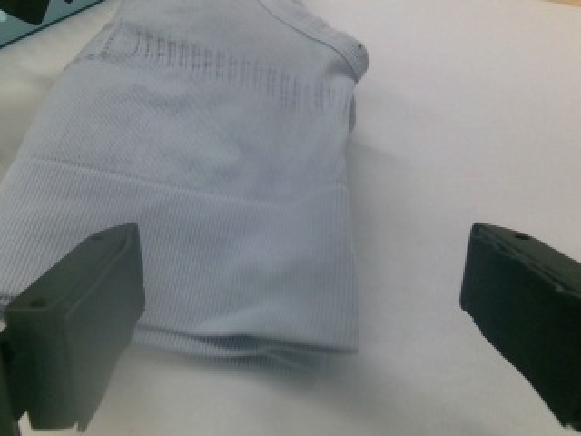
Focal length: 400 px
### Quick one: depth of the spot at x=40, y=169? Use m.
0.151 meters

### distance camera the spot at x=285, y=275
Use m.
0.144 meters

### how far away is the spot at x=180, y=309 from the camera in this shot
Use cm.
14.6 centimeters

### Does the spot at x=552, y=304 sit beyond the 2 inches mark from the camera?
Yes

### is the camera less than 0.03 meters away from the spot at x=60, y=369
No

